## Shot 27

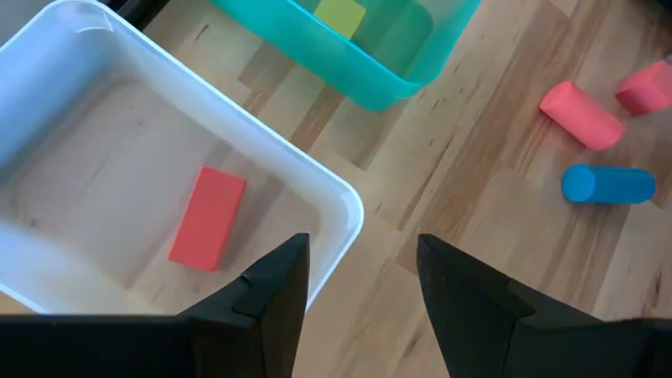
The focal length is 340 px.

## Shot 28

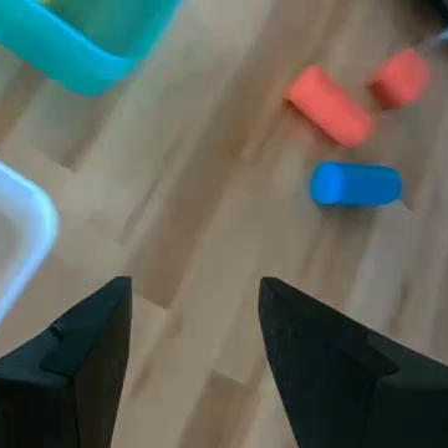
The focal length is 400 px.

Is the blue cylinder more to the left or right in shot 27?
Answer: Right
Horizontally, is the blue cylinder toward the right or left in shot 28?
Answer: Right
